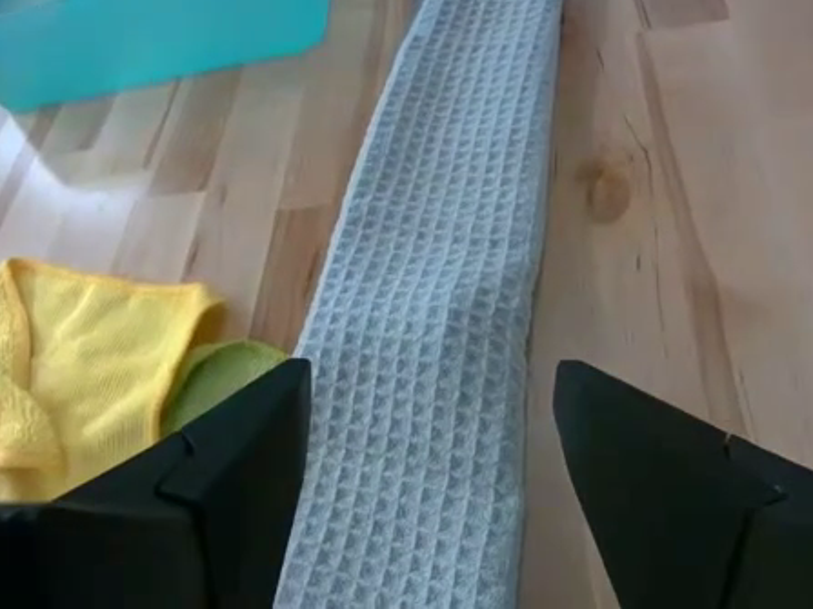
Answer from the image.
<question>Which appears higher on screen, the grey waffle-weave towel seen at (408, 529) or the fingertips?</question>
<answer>The fingertips.</answer>
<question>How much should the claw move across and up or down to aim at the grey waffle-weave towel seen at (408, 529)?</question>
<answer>Left 0.5 cm, down 7.7 cm.</answer>
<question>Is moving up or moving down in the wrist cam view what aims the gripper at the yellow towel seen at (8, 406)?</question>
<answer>Down.</answer>
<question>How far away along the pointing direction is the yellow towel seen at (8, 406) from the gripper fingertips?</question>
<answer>11.1 cm.</answer>
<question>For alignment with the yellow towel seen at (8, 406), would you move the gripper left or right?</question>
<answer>Left.</answer>
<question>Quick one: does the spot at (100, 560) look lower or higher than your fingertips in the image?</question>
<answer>Lower.</answer>
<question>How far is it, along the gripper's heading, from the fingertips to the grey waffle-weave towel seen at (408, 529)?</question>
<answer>4.8 cm.</answer>
